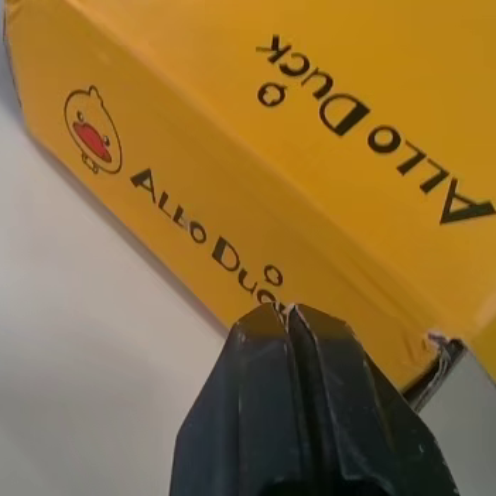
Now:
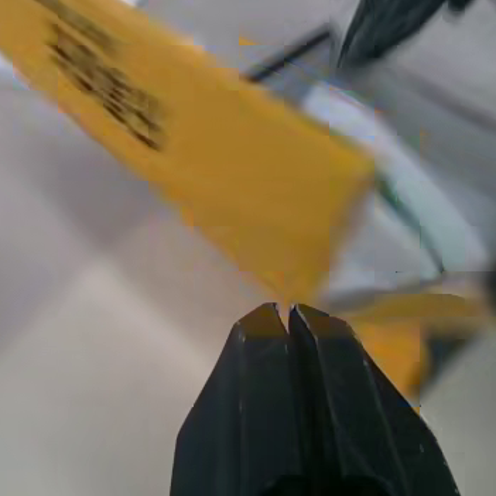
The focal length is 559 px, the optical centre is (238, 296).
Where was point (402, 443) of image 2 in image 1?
on the gripper
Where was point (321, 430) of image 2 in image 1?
on the gripper
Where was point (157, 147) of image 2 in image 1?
moved
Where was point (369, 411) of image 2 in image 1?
on the gripper
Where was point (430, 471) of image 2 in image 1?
on the gripper
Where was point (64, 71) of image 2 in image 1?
out of view
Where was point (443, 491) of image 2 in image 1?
on the gripper
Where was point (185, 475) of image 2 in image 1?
on the gripper
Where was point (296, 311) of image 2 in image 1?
on the gripper
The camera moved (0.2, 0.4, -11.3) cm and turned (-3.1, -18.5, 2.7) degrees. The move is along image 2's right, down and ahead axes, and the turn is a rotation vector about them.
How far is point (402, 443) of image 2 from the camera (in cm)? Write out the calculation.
Same point in image 1: it moves with the camera, so can't triangulate
Depth by eye ≈ 6.4 cm
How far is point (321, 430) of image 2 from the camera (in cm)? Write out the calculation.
Same point in image 1: it moves with the camera, so can't triangulate
Depth by eye ≈ 6.5 cm
